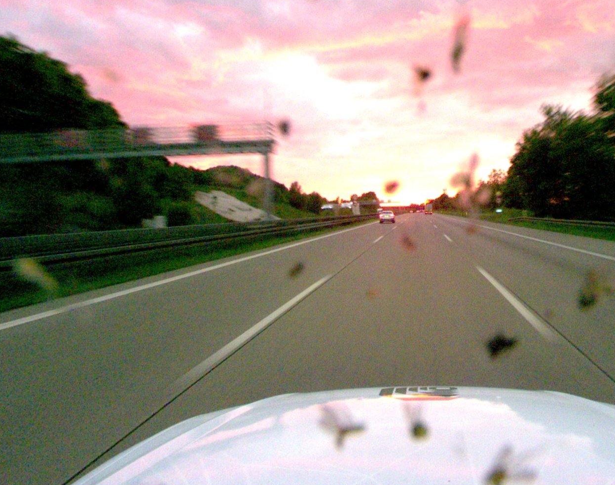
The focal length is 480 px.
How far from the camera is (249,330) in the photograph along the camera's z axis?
6649 millimetres

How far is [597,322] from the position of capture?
18.7ft

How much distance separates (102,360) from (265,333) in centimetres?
174

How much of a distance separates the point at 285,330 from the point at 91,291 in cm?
614

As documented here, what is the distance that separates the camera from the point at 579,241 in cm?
1872

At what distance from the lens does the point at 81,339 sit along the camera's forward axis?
6.81 meters

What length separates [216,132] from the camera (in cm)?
3051

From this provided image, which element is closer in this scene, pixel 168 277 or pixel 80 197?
pixel 168 277

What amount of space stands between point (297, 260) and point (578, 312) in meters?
10.3

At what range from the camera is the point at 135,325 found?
7458mm

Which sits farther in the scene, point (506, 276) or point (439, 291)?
point (506, 276)

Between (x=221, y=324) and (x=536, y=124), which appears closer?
(x=221, y=324)

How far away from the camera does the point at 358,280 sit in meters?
10.6

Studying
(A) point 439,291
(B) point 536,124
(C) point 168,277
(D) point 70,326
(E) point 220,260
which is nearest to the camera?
(D) point 70,326

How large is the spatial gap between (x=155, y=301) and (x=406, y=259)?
25.3ft

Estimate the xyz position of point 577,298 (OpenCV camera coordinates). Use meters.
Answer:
(4.48, 0.95, 7.30)

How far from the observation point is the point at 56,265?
439 inches

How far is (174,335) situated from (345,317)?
7.37ft

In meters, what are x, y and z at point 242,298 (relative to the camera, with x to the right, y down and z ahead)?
(-1.08, 0.98, 9.24)

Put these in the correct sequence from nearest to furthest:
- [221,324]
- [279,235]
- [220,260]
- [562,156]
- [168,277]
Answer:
[221,324]
[168,277]
[220,260]
[279,235]
[562,156]

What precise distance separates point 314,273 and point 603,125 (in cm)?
2102

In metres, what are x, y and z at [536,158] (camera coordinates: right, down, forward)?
(23.06, -8.25, 44.09)

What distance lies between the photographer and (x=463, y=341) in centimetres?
535
